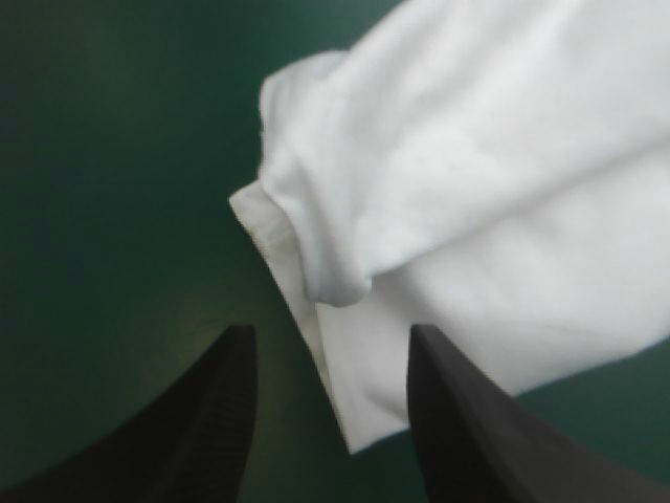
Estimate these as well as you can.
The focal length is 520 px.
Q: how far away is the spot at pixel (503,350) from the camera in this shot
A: The spot at pixel (503,350) sits about 16.6 centimetres away.
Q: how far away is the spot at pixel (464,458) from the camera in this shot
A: The spot at pixel (464,458) sits about 7.8 centimetres away.
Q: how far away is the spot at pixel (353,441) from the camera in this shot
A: The spot at pixel (353,441) sits about 18.2 centimetres away.
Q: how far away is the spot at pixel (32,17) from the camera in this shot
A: The spot at pixel (32,17) sits about 20.1 centimetres away.
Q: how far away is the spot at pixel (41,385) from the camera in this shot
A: The spot at pixel (41,385) sits about 21.0 centimetres away.
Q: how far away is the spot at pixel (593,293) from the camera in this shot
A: The spot at pixel (593,293) sits about 16.4 centimetres away.
